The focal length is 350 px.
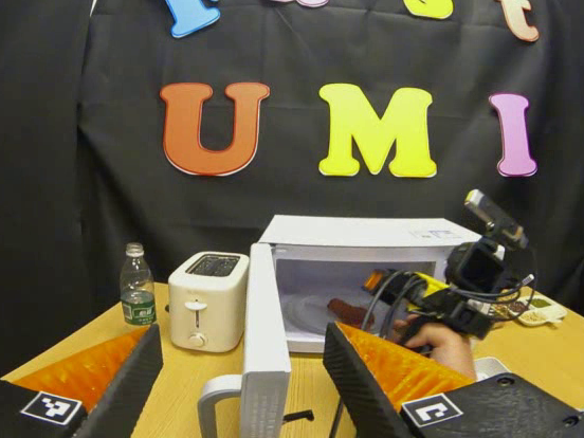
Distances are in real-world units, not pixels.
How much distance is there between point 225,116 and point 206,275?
0.517m

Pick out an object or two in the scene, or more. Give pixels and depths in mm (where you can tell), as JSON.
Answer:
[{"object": "white toaster", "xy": [206, 302], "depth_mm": 495}, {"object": "water bottle", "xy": [137, 286]}, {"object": "microwave", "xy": [363, 235], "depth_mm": 549}]

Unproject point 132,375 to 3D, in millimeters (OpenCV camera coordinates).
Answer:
(-57, 70, 106)

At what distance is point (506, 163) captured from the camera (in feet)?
2.761

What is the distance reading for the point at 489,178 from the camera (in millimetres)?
856

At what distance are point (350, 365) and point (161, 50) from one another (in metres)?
0.995

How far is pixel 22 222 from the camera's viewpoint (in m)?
0.636

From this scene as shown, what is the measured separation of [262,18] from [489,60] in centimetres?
72.0

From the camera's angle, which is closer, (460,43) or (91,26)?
(91,26)

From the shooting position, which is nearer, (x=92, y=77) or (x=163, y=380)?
(x=163, y=380)

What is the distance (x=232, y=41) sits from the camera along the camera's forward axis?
32.33 inches

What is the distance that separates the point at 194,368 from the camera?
47.4 cm

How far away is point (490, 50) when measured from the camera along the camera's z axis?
81.0 cm

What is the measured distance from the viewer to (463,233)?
565mm

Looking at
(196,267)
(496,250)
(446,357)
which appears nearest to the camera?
(446,357)

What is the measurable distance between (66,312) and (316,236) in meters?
0.760

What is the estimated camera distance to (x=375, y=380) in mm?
106

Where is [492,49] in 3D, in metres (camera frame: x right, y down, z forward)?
(0.664, -0.573, 0.809)
